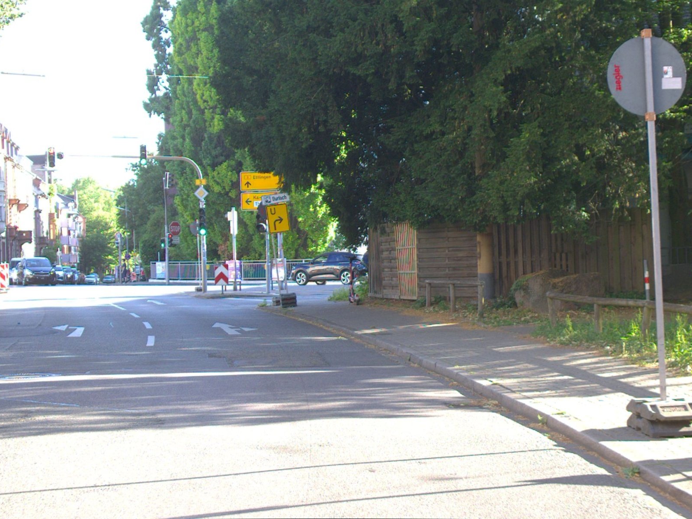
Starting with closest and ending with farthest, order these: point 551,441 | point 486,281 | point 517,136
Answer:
1. point 551,441
2. point 517,136
3. point 486,281

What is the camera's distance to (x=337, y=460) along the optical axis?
1037 centimetres

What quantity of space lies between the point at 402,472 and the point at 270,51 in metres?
23.8

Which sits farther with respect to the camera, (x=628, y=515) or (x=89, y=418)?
(x=89, y=418)

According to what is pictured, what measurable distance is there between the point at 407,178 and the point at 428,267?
5.65 m

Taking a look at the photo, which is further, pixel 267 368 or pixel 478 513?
pixel 267 368

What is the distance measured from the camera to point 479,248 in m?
31.5

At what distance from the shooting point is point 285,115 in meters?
32.1

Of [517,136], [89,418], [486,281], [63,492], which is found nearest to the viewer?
[63,492]

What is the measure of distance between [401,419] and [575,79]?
809 inches

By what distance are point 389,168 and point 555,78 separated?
491cm

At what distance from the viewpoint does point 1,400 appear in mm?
14953

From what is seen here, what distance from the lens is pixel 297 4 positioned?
31.9 m

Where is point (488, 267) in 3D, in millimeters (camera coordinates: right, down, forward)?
(3009, 155, 31284)

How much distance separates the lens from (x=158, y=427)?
12373 millimetres

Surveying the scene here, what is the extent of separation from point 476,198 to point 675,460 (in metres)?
18.5

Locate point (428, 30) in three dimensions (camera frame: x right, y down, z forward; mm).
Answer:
(1513, -4184, 27205)

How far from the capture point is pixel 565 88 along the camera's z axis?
29538mm

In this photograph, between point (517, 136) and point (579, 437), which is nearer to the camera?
point (579, 437)

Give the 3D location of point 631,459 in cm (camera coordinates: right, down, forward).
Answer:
(191, 133, 992)

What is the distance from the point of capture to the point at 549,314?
25.7 m

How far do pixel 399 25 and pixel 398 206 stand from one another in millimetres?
6876

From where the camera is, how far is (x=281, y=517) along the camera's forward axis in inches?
323
